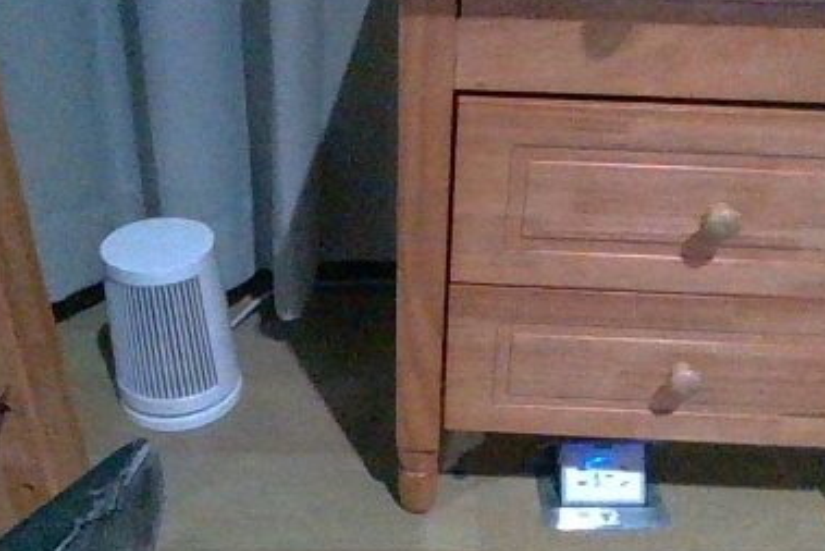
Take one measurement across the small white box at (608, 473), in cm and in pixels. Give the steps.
Real size ≈ 7.9 cm
Edge pixels: (560, 473), (645, 473)
Apparent size = 645 - 560 = 85 px
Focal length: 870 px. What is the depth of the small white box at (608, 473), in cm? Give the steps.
Depth = focal length * real size / apparent size = 870 * 7.9 / 85 = 80.9 cm
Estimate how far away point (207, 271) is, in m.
0.834
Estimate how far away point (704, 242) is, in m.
0.632
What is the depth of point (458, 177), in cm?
61.9
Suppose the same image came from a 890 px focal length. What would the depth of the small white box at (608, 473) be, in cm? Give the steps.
Depth = focal length * real size / apparent size = 890 * 7.9 / 85 = 82.7 cm
